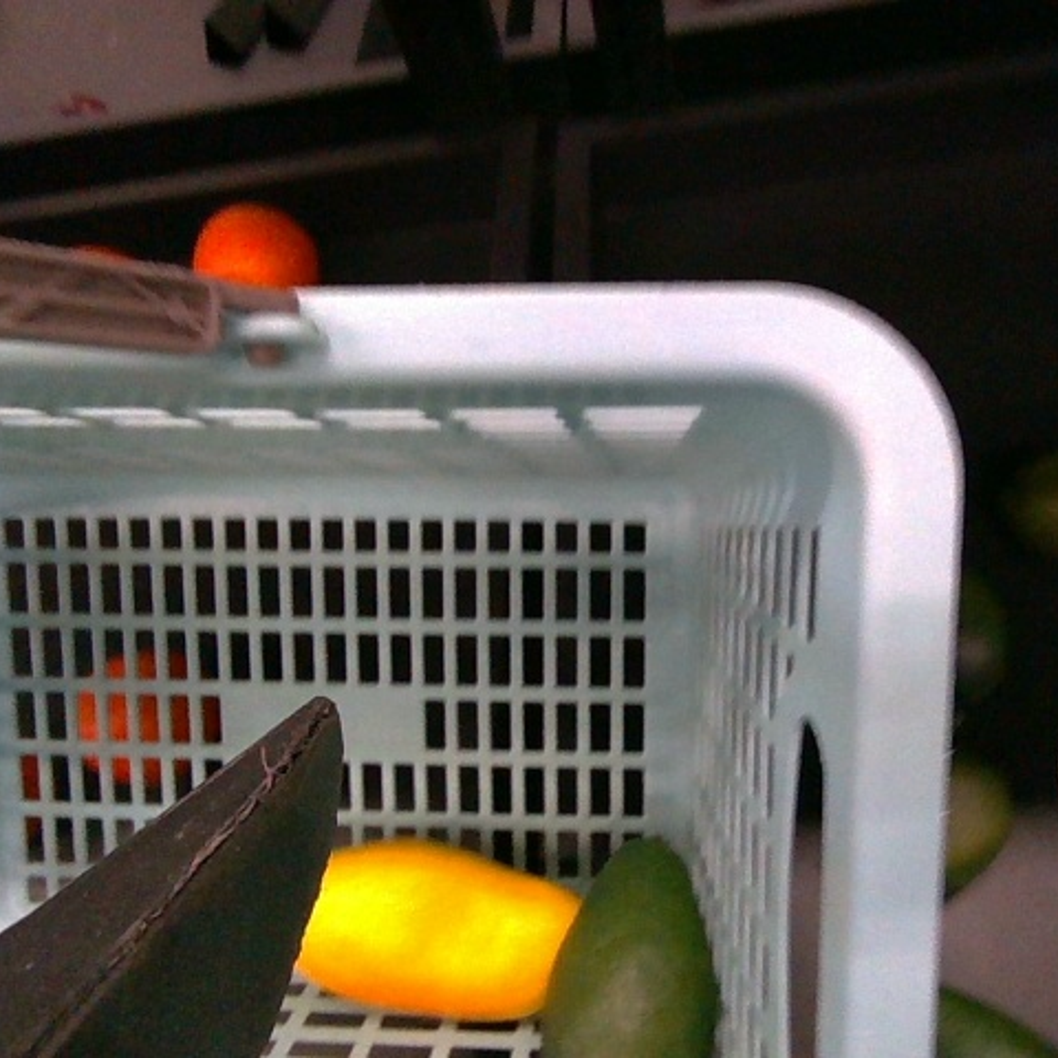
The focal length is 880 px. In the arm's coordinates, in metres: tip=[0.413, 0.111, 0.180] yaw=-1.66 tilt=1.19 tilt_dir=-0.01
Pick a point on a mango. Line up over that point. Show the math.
Mango: pixel (433, 929)
Spot straight below the gripper: (773, 999)
Gap right in the picture ≈ -0.124 m
Gap up in the picture ≈ 0.038 m
Picture right, in the arm's axes = (cos(yaw), sin(yaw)) = (cos(-1.66), sin(-1.66)) = (-0.089, -0.996)
Picture up, in the arm's axes = (-sin(yaw), cos(yaw)) = (0.996, -0.089)
Move = gap right × picture right + gap up × picture up = -0.124 × (-0.089, -0.996) + 0.038 × (0.996, -0.089) = (0.049, 0.120) m
New position = tip + move = (0.413, 0.111) + (0.049, 0.120) = (0.462, 0.231) m
Length of the move = √(0.049² + 0.120²) = 0.130 m
Lined up to begin with (within 0.02 m)? 0.130 ≥ 0.02, so no
